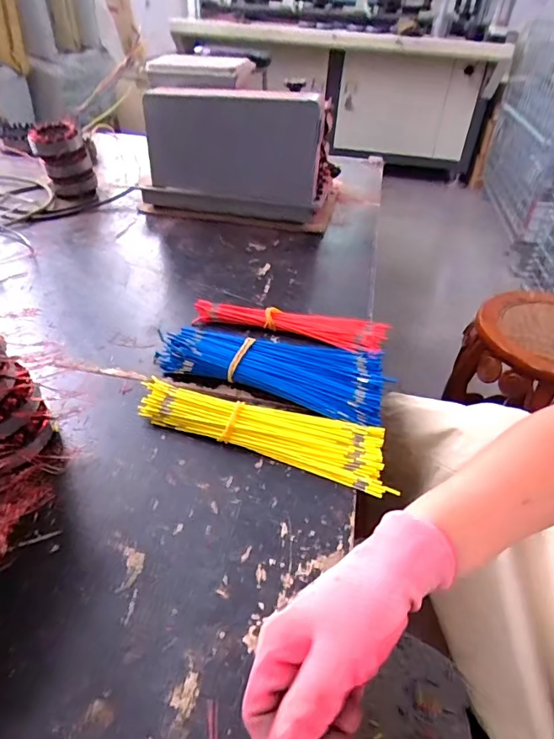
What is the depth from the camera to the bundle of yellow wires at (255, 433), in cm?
46.8
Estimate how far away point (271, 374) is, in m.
0.509
